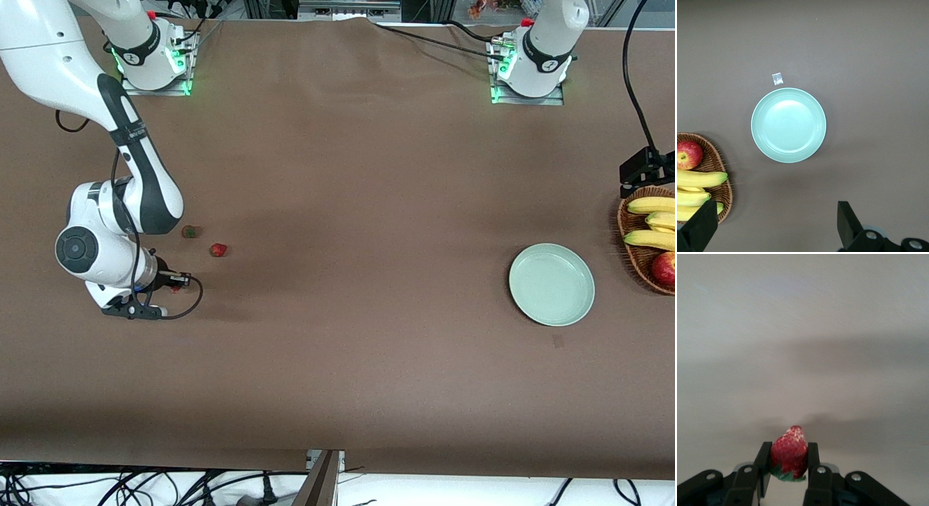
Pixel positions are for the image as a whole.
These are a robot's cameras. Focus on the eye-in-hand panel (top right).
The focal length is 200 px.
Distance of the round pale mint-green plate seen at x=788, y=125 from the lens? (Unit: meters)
0.546
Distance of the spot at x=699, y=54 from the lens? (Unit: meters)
0.532
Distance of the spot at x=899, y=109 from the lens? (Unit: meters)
0.557
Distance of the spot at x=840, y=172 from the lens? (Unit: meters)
0.569
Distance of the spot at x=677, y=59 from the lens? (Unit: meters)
0.532
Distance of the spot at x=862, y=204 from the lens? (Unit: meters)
0.579
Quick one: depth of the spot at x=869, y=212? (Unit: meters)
0.581
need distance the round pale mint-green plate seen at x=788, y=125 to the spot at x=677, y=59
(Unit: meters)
0.353
